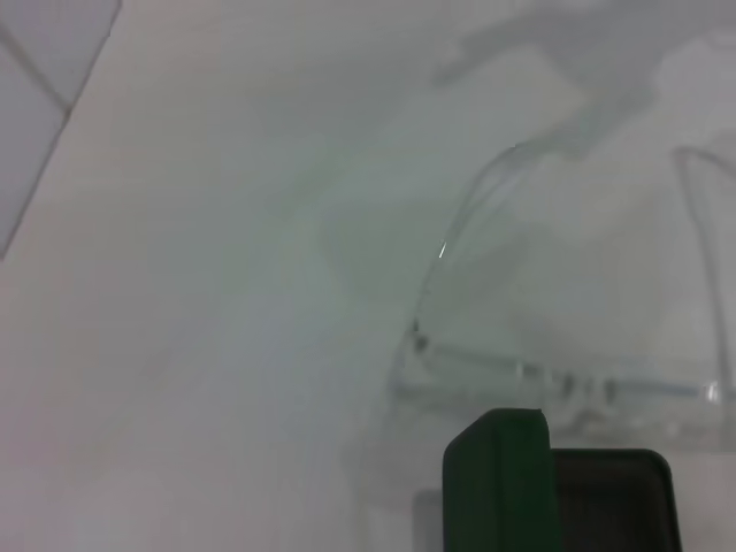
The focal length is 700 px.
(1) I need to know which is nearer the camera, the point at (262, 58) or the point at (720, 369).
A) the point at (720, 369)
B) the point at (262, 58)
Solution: A
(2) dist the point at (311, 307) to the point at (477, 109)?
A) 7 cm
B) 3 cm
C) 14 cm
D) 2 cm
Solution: C
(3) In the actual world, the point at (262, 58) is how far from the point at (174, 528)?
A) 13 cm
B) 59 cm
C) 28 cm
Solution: C
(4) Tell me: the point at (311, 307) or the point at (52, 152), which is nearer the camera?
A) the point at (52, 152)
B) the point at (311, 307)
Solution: B
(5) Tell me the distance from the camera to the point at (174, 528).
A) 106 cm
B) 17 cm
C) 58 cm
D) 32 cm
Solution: D
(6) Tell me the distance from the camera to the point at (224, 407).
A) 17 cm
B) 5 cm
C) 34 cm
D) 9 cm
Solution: C
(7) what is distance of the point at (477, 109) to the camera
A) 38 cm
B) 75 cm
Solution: A
